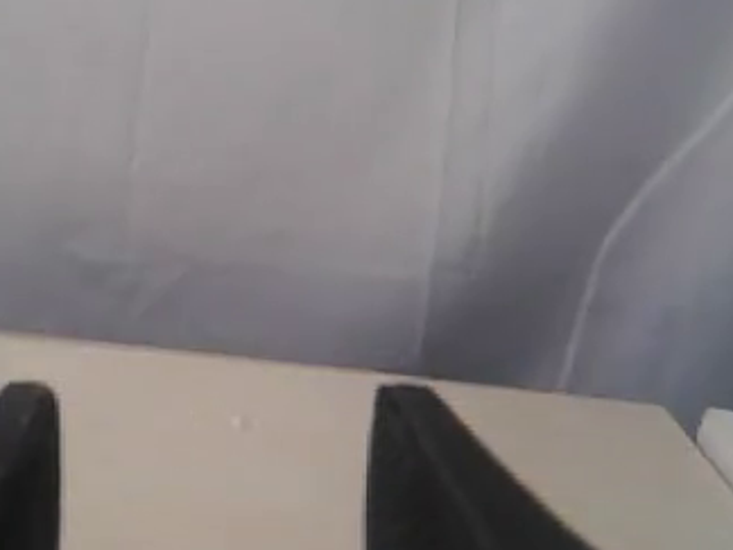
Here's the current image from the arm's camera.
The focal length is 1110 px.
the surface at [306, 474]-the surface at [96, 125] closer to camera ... the surface at [306, 474]
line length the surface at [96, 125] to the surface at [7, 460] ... 65 centimeters
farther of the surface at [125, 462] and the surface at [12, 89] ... the surface at [12, 89]
